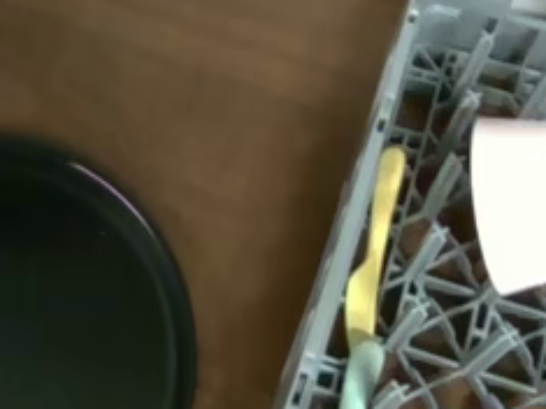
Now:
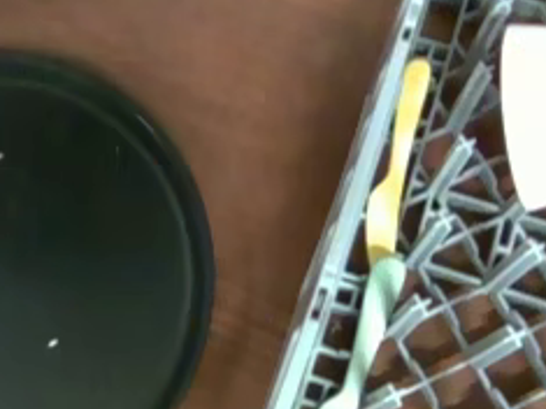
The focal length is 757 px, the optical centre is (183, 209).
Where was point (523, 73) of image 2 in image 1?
[491, 165]
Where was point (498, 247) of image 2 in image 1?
[474, 331]
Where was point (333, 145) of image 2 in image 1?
[312, 229]
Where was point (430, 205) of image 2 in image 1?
[408, 289]
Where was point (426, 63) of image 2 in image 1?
[401, 151]
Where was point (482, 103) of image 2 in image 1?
[454, 190]
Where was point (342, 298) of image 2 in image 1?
[323, 382]
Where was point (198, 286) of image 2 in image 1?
[181, 370]
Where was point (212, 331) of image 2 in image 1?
out of view
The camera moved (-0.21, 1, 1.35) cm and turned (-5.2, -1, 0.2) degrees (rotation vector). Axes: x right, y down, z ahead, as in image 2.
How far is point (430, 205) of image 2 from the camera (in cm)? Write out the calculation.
Match in image 1: (408, 289)
Lens distortion: small
Without the rotation = (408, 289) rotated by (5.2, 1, -0.2) degrees = (421, 219)
Disparity in y = 219 − 205 = 14 px
Pixels from centre = 219 − 209 = 10 px
Depth = (focal length × move down − pixels from centre × move ahead) / disparity = (757 × 1 − 10 × 1.35) / 14 = (757 − 13.5) / 14 = 743.5 / 14 = 53.1 cm
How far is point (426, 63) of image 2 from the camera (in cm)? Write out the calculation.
Match in image 1: (401, 151)
Lens distortion: small
Without the rotation = (401, 151) rotated by (5.2, 1, -0.2) degrees = (418, 80)
Disparity in y = 80 − 63 = 17 px
Pixels from centre = 80 − 209 = -129 px
Depth = (focal length × move down − pixels from centre × move ahead) / disparity = (757 × 1 − (-129) × 1.35) / 17 = (757 − (-174.15)) / 17 = 931.15 / 17 = 54.8 cm
